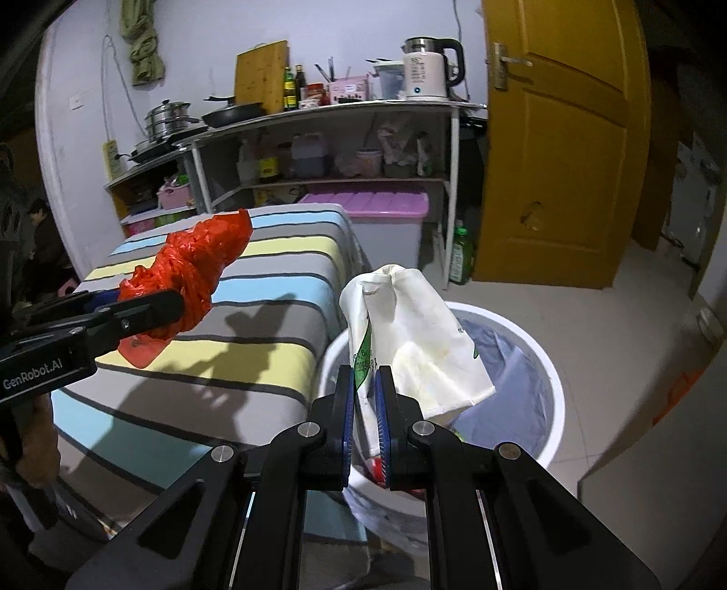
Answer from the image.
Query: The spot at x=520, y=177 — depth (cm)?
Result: 82.9 centimetres
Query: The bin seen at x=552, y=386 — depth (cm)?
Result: 21.7 centimetres
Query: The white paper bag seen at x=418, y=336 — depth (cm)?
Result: 13.9 centimetres
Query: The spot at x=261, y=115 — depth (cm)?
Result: 100.5 centimetres
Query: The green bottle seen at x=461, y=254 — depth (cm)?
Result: 104.1 centimetres
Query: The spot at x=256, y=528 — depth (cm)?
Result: 4.1 centimetres
